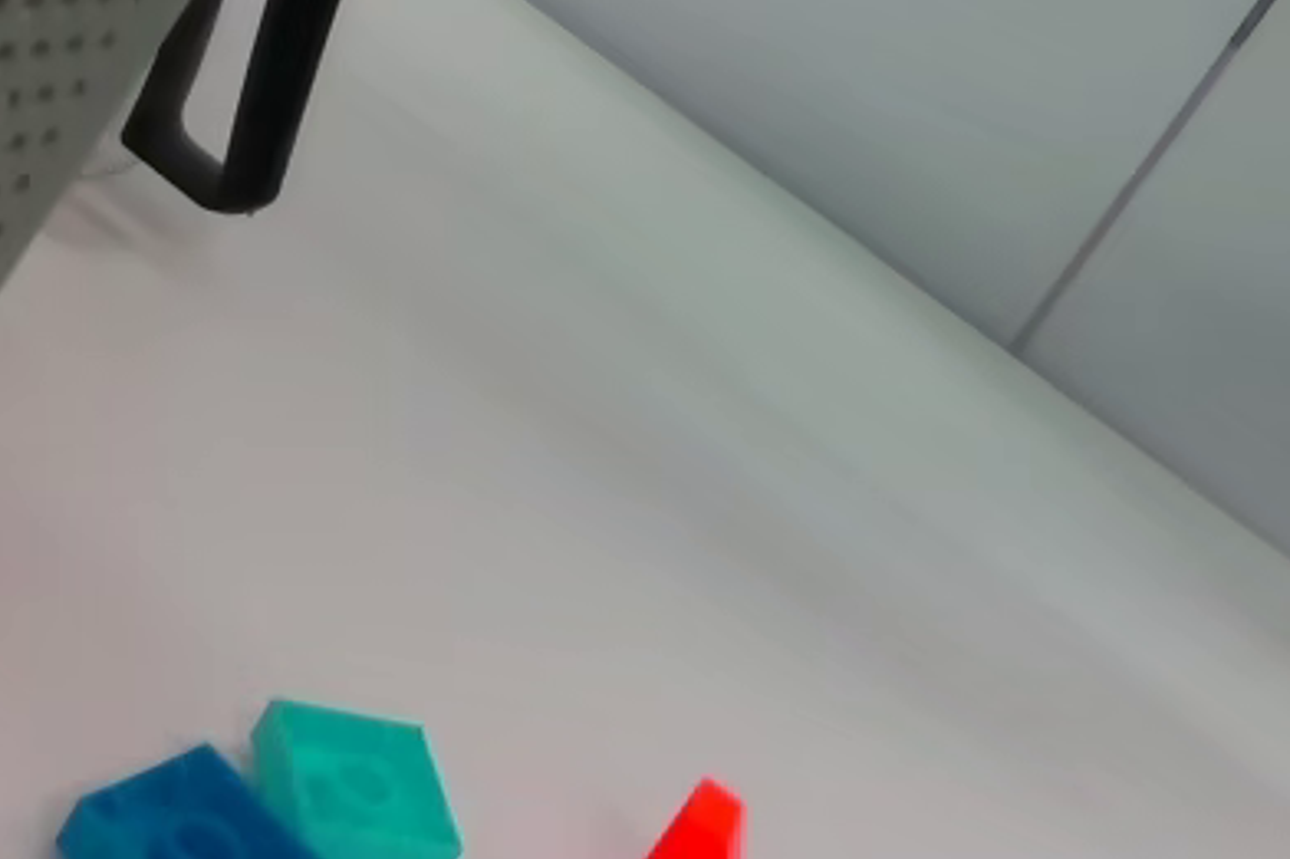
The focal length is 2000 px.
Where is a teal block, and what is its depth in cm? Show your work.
Pixel: (350, 778)
Edge pixels: (261, 793), (442, 793)
Apparent size = 442 - 261 = 181 px
Real size ≈ 3.2 cm
Distance from the camera = focal length * real size / apparent size = 2000 * 3.2 / 181 = 35.4 cm
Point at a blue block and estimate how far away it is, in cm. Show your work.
Pixel: (182, 837)
Edge pixels: (64, 829), (287, 829)
Apparent size = 287 - 64 = 223 px
Real size ≈ 3.6 cm
Distance from the camera = focal length * real size / apparent size = 2000 * 3.6 / 223 = 32.3 cm
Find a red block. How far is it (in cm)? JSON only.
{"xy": [699, 831], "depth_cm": 37.7}
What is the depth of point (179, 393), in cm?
45.9
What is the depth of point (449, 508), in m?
0.487
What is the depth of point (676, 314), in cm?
70.0
